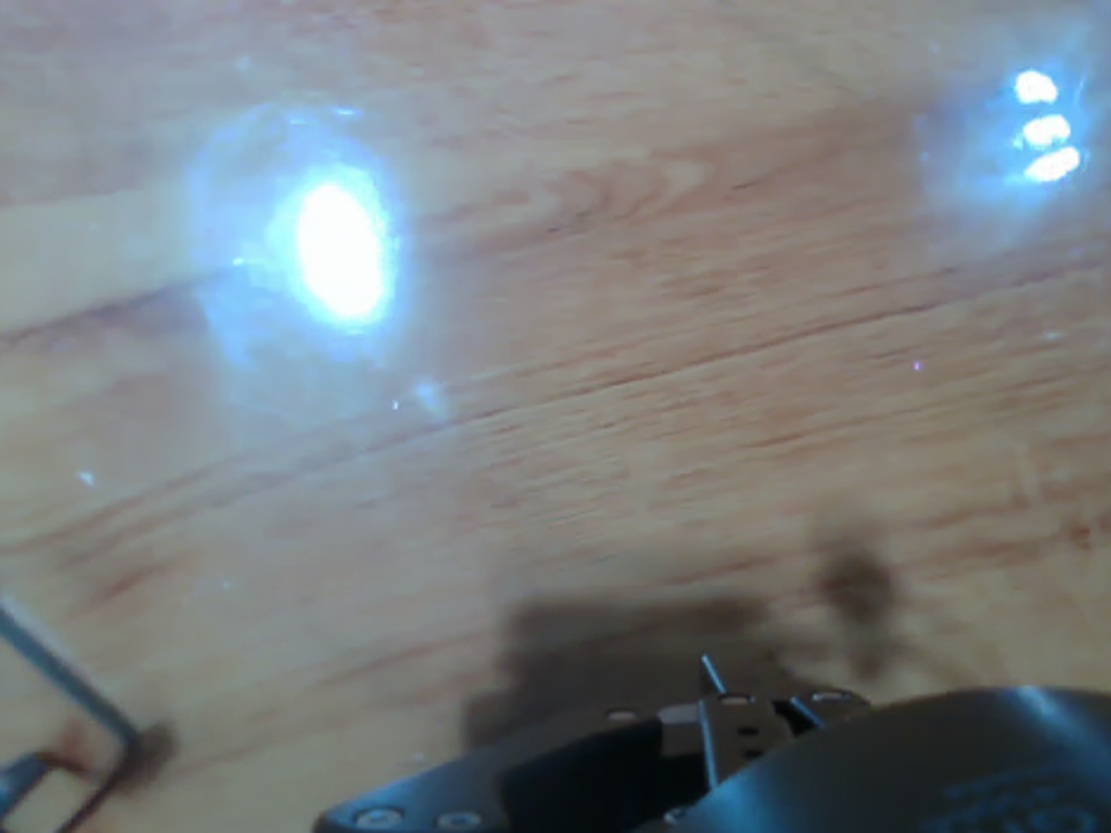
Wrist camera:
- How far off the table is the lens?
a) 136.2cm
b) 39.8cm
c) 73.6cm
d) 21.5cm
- b
